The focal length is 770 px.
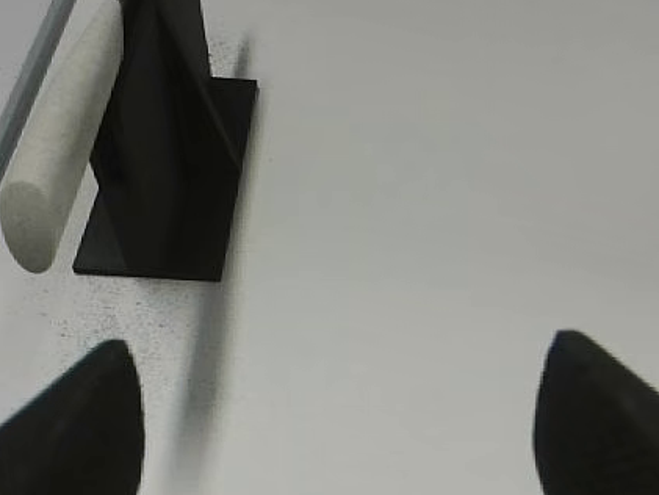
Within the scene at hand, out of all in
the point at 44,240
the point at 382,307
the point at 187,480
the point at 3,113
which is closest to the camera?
the point at 44,240

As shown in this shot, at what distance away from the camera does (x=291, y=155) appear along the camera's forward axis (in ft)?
1.511

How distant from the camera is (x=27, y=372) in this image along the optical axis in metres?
0.376

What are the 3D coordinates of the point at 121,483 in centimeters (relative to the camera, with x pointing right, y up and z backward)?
(-2.9, -3.3, -11.1)

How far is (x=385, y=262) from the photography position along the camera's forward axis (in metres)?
0.415

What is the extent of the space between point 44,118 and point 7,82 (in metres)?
0.249

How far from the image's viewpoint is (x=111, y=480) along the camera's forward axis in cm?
10.7

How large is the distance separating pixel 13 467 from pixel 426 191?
376 mm

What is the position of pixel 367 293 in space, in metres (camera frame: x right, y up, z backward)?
(0.020, -0.024, -0.403)

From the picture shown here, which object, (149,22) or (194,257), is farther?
(194,257)

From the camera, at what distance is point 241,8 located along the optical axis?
1.792ft

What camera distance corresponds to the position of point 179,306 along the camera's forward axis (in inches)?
15.66

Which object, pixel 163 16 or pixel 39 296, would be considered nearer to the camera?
pixel 163 16

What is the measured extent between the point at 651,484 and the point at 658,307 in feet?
1.125

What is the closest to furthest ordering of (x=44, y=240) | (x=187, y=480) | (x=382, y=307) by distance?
(x=44, y=240) → (x=187, y=480) → (x=382, y=307)

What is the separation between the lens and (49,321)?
39.2 cm

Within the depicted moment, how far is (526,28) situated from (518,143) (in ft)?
0.371

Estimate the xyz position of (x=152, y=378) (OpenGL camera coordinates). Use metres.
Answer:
(-0.085, -0.063, -0.374)

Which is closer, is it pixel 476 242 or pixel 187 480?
pixel 187 480

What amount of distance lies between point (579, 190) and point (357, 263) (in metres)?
0.141

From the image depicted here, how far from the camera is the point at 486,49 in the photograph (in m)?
0.520

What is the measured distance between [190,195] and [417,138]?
142mm

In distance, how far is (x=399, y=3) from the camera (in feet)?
1.804
